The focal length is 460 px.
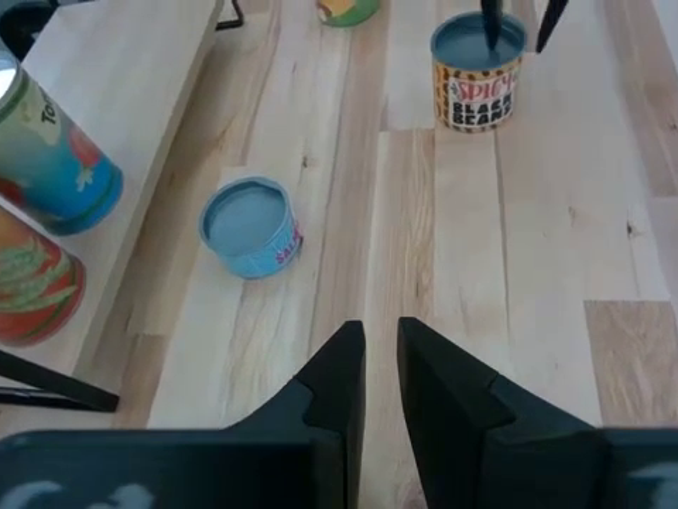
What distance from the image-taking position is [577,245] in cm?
29.4

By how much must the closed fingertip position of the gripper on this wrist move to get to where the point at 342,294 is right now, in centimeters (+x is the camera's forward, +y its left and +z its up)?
(19.8, 0.7, -0.7)

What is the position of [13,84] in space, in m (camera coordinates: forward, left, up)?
(0.250, 0.180, 0.094)

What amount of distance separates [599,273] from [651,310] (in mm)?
34

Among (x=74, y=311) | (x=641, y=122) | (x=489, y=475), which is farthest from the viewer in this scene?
(x=641, y=122)

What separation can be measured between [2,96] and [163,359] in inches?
7.10

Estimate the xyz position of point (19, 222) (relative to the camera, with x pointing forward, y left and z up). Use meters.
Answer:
(0.250, 0.177, 0.018)

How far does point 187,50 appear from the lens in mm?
407

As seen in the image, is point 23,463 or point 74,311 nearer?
point 23,463

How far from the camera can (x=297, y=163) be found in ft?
1.230

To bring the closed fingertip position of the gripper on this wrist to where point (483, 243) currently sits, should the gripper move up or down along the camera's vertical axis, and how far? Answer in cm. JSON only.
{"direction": "up", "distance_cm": 2.7}

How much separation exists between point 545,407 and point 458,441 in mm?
13

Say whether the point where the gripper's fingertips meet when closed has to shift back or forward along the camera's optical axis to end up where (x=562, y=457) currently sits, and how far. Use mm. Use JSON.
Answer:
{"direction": "back", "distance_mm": 68}

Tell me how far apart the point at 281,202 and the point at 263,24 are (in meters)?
0.269

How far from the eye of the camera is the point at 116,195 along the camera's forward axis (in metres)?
0.326

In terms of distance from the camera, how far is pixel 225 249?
0.308m

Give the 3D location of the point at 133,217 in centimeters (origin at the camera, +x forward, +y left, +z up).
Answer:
(32.0, 14.5, 2.6)

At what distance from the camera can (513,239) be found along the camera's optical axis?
304 mm

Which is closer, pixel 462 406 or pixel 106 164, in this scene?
pixel 462 406

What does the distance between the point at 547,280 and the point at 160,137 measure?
297 mm

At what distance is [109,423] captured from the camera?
29.2 cm

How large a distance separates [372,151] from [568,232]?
0.512 feet

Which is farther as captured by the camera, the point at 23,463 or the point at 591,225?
the point at 591,225

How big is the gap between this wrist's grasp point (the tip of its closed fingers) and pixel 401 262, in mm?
205

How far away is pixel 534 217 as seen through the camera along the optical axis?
309 millimetres

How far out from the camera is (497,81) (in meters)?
0.317

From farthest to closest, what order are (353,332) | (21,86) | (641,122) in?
(641,122) > (21,86) > (353,332)
